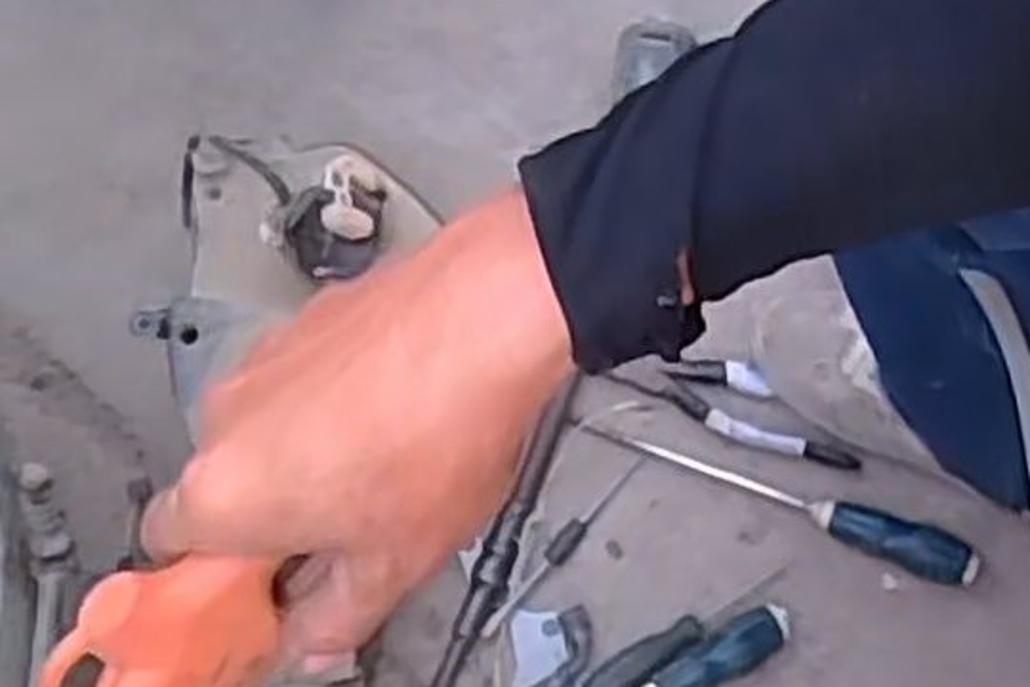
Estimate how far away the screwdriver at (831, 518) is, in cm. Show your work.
Edge pixels: (590, 421), (969, 587)
Physical size across the view ≈ 25.9 cm
Size in the image = √((969 - 590)² + (587 - 421)²) = 414 px
Focal length ≈ 1340 px
Depth = focal length × physical size / size in the image = 1340 × 25.9 / 414 = 83.8 cm
